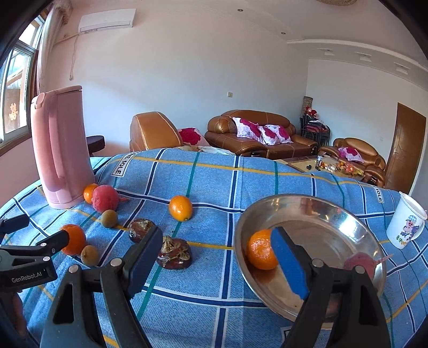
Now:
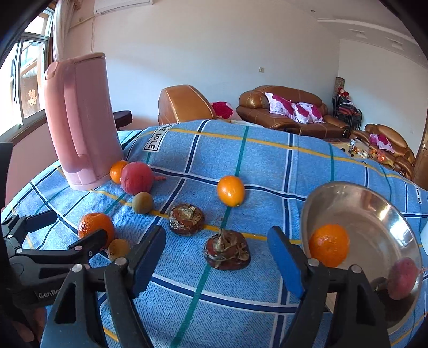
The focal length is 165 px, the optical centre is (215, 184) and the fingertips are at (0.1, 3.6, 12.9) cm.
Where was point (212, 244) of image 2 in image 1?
[160, 248]
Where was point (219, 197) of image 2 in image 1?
[170, 213]
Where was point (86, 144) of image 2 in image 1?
[64, 168]
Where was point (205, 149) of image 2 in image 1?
[161, 174]
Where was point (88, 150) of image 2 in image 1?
[65, 173]
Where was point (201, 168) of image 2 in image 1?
[158, 191]
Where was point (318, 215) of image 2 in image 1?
[258, 225]
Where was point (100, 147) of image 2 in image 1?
[76, 171]
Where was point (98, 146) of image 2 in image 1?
[74, 169]
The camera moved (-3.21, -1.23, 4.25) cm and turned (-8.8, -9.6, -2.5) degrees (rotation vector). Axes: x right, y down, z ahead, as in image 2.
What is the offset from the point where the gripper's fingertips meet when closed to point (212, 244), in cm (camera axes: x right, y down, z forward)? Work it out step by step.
Same point in image 1: (160, 248)
Lens distortion: too large to triangulate
Depth by eye ≈ 14.2 cm
Right of the camera ≈ -0.3 cm
Down from the camera ≈ 5.5 cm
Offset = (right, down, depth) − fingertips = (-0.3, 5.5, 14.2) − (0.1, 3.6, 12.9) = (-0.4, 1.9, 1.3) cm
If I closed now, would that point be between the fingertips? no
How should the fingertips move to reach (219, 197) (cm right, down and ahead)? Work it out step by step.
Same point in image 1: (170, 213)
Lens distortion: small
With the camera's turn undone = (170, 213) rotated by (8.8, 9.6, 2.5) degrees = (198, 186)
Parallax in x = 198 − 219 = -21 px
Pixels from centre = 198 − 215 = -17 px
Depth = (focal length × move right − pixels from centre × move ahead) ÷ parallax = (165 × (-3.21) − (-17) × 4.25) ÷ (-21) = (-529.65 − (-72.25)) ÷ (-21) = -457.4 ÷ (-21) = 21.8 cm
Right of the camera = (x − centre x) × depth ÷ focal length = (219 − 215) × 21.8 ÷ 165 = 0.5 cm
Down from the camera = (y − centre y) × depth ÷ focal length = (197 − 184) × 21.8 ÷ 165 = 1.7 cm
Offset = (right, down, depth) − fingertips = (0.5, 1.7, 21.8) − (0.1, 3.6, 12.9) = (0.4, -1.9, 8.9) cm
If I closed now, would that point be between the fingertips? no
